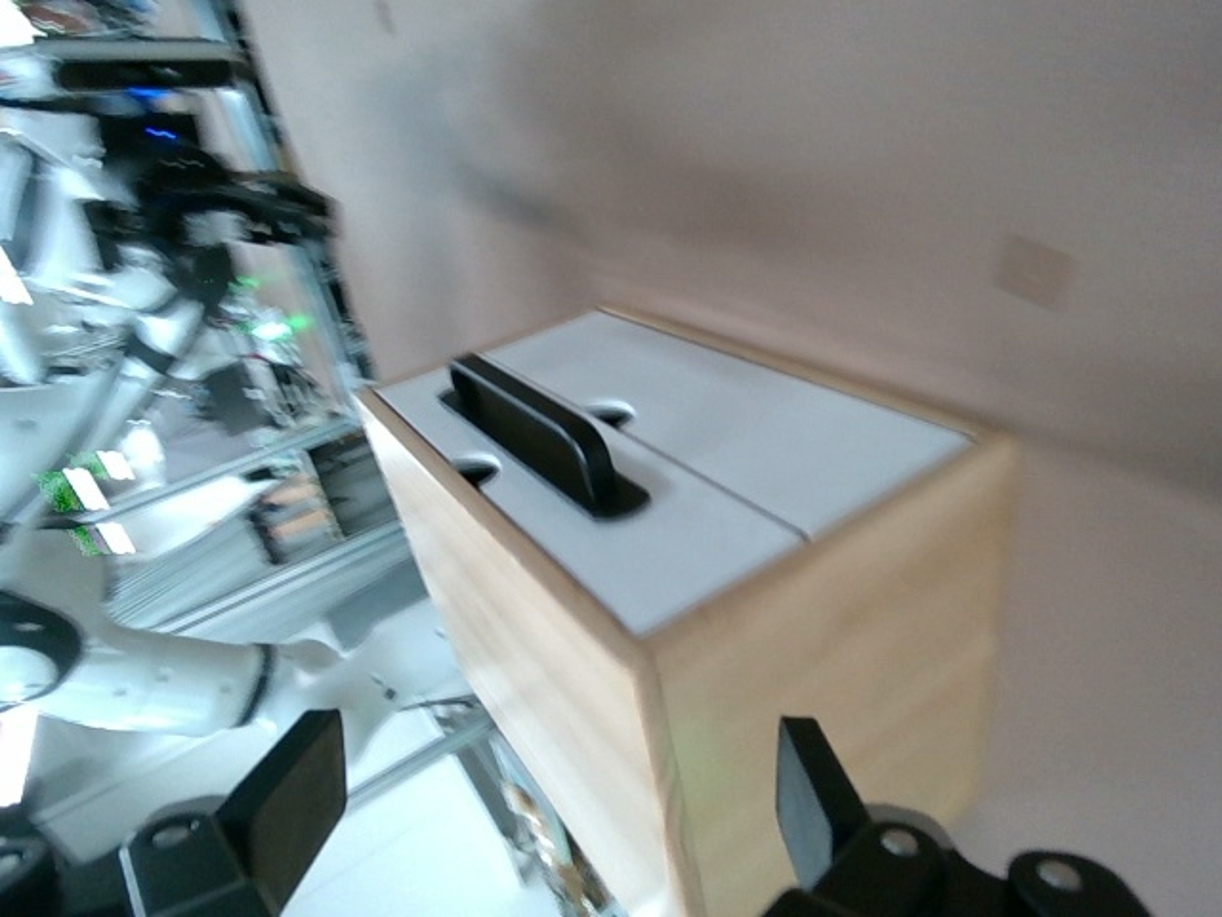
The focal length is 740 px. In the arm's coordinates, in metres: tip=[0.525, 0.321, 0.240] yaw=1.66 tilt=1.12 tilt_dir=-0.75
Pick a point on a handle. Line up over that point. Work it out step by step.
Handle: at (548, 438)
Where the gripper would land: (1143, 365)
Gap right in the picture ≈ -0.148 m
Gap up in the picture ≈ -0.062 m
Picture right, in the arm's axes = (cos(yaw), sin(yaw)) = (cos(1.66), sin(1.66)) = (-0.089, 0.996)
Picture up, in the arm's axes = (-sin(yaw), cos(yaw)) = (-0.996, -0.089)
Move = gap right × picture right + gap up × picture up = -0.148 × (-0.089, 0.996) + (-0.062) × (-0.996, -0.089) = (0.075, -0.142) m
Goal = tip + move = (0.525, 0.321) + (0.075, -0.142) = (0.600, 0.179) m
Distance to move = √(0.075² + (-0.142)²) = 0.161 m
Lined up before moving (within 0.02 m)? 0.161 ≥ 0.02, so no
